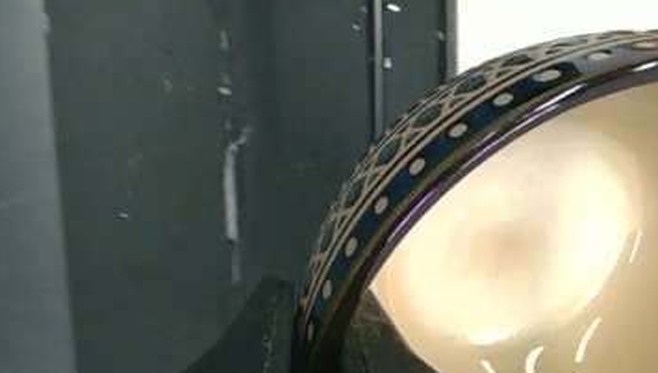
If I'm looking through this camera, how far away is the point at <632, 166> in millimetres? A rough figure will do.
171 mm
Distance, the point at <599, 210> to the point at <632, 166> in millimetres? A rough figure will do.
13 mm
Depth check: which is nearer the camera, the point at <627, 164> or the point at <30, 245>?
the point at <627, 164>
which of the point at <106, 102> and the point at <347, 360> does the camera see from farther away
the point at <106, 102>
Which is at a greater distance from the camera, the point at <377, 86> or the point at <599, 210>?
the point at <377, 86>
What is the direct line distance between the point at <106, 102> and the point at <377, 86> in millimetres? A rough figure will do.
113 mm
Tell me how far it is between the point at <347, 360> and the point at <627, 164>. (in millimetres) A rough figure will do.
97 mm
